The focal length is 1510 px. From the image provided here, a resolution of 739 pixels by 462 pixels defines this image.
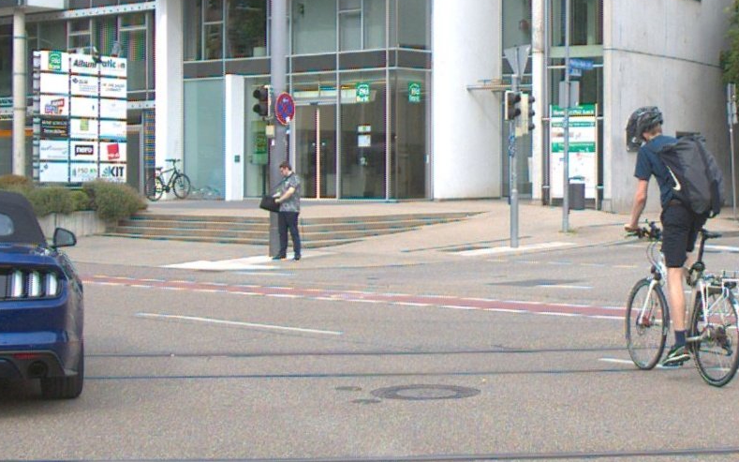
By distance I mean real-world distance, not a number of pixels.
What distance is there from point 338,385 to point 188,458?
2834 mm

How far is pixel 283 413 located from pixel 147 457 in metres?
1.57

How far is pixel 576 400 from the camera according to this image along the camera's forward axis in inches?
401

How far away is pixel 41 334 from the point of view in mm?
9116

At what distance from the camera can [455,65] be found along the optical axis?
140 ft

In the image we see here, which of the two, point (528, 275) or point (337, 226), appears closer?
point (528, 275)

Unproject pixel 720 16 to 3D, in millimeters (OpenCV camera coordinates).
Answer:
(10897, -6326, 46275)

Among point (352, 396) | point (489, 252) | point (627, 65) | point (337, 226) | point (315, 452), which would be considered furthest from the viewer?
point (627, 65)

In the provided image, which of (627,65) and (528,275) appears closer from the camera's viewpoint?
(528,275)

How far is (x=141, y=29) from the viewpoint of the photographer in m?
48.2

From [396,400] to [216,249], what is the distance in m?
21.8

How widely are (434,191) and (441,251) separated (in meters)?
11.7

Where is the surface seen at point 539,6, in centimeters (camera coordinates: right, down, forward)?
(461, -579, 4050)

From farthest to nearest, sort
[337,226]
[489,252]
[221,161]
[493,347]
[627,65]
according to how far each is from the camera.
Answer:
[221,161]
[627,65]
[337,226]
[489,252]
[493,347]

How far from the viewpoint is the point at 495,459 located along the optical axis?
798cm

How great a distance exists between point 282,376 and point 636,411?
10.0ft

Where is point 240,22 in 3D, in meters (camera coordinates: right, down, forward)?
(-4.17, -6.43, 48.74)

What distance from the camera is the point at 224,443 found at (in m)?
8.68

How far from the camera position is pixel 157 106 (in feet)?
153

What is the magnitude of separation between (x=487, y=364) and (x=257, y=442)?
3.91 metres

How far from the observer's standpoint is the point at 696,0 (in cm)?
4412

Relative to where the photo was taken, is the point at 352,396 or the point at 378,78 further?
the point at 378,78

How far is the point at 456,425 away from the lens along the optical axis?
9187 mm
